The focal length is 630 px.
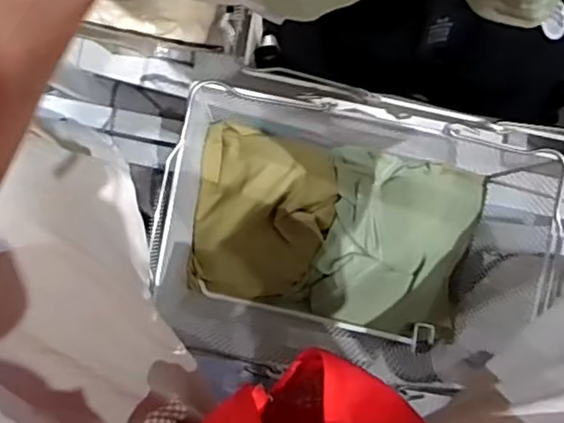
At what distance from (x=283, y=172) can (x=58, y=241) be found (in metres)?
0.29

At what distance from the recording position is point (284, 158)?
2.063ft

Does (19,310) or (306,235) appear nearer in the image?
(19,310)

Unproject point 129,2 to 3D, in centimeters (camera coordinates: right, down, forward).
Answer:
(-12.6, -17.4, 51.9)

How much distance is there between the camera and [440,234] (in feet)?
2.13

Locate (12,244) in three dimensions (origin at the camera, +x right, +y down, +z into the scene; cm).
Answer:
(-14.8, 1.8, 34.2)

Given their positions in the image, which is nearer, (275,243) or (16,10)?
(16,10)

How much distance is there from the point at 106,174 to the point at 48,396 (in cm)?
14.2

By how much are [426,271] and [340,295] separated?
0.09m

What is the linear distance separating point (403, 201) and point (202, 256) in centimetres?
21.5

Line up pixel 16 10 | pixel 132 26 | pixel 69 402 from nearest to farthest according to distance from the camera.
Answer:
1. pixel 16 10
2. pixel 69 402
3. pixel 132 26

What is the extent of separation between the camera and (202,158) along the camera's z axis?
2.116ft

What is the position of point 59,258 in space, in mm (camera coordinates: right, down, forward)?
(-130, 28, 365)

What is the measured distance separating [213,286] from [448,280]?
0.812 ft

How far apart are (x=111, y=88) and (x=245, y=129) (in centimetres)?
24.3

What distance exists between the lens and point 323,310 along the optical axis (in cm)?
67.3

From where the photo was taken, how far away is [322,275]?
669 mm

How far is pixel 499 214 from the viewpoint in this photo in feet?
2.60

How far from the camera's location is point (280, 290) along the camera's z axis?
2.187 feet

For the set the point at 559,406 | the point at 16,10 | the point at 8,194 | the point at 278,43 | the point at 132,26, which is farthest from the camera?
the point at 278,43

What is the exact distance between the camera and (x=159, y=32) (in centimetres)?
53.5

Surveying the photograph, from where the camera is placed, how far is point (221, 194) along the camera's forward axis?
2.145ft

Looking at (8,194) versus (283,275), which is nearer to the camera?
(8,194)
